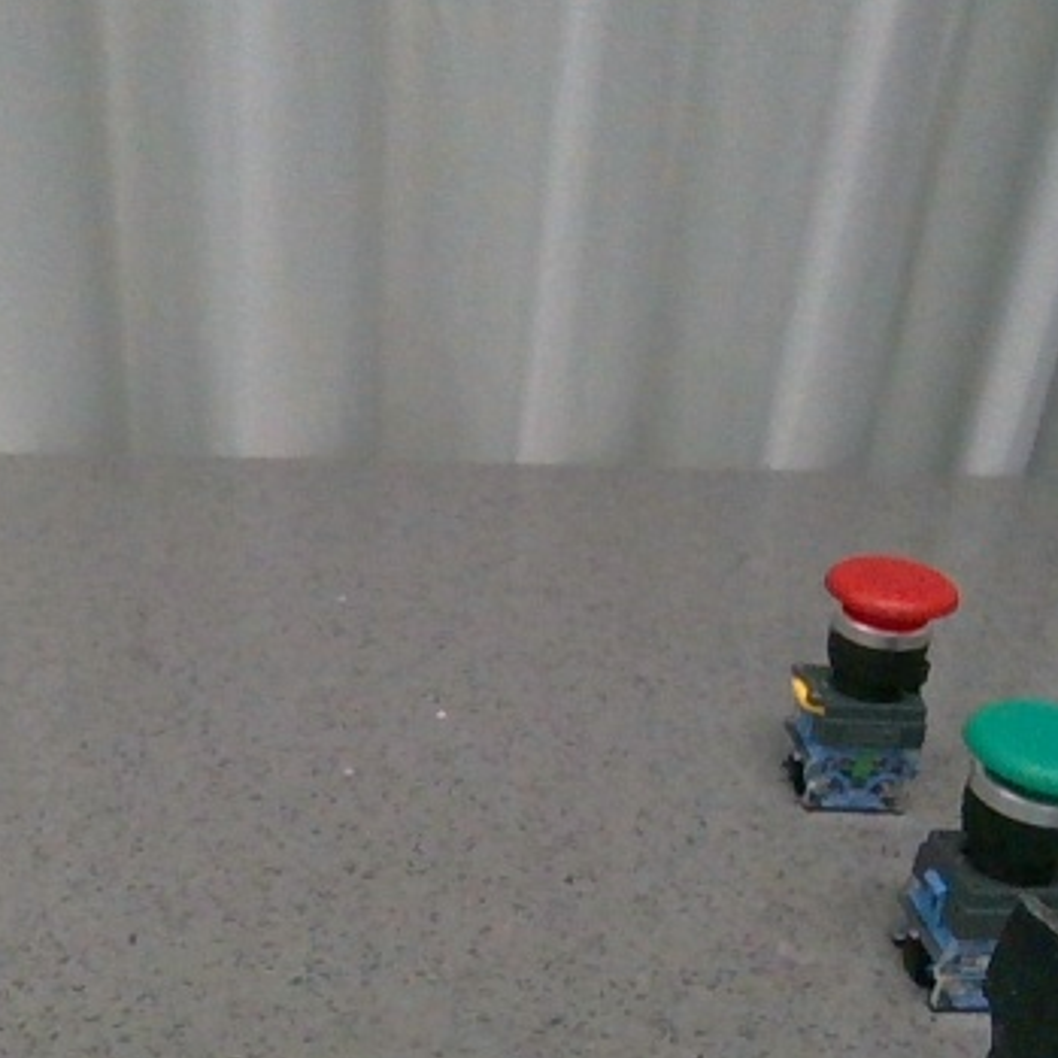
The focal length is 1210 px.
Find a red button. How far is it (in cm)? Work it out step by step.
Position in the image: (886, 592)
Edges: (835, 594), (956, 594)
Apparent size = 956 - 835 = 121 px
Physical size ~ 3.5 cm
Distance = focal length * physical size / apparent size = 1210 * 3.5 / 121 = 35.0 cm
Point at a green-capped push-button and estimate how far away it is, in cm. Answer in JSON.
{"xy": [1041, 747], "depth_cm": 28.2}
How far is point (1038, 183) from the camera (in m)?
0.623
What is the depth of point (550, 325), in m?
0.648
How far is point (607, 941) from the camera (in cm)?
33.1
